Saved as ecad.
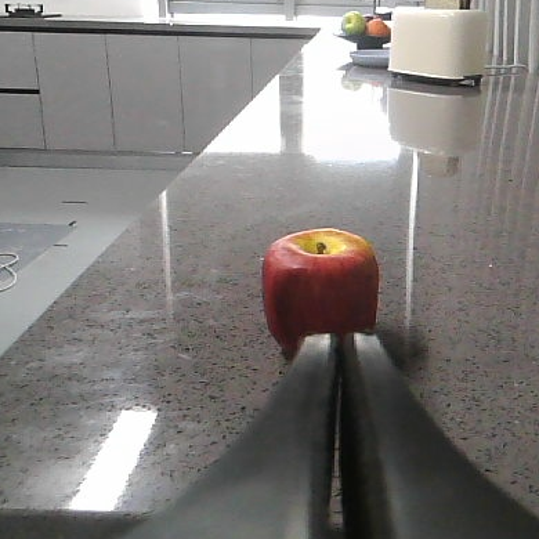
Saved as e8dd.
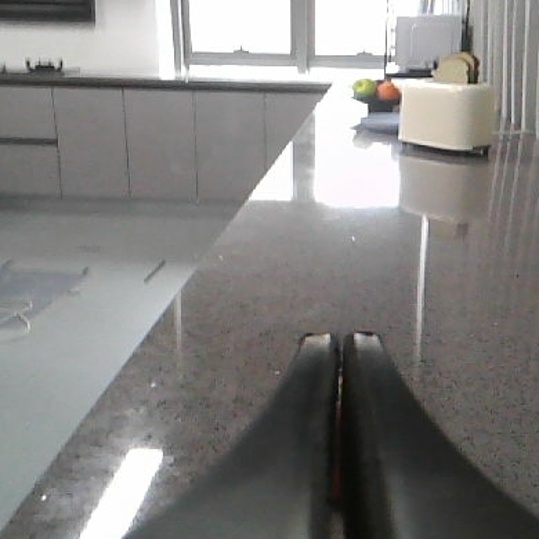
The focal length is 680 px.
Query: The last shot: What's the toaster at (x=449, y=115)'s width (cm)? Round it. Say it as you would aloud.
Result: Fifteen centimetres.
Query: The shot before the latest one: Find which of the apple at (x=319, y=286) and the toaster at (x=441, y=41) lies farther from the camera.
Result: The toaster.
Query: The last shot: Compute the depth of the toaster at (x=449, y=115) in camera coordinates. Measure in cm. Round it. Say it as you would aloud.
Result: One hundred fifty-six centimetres.
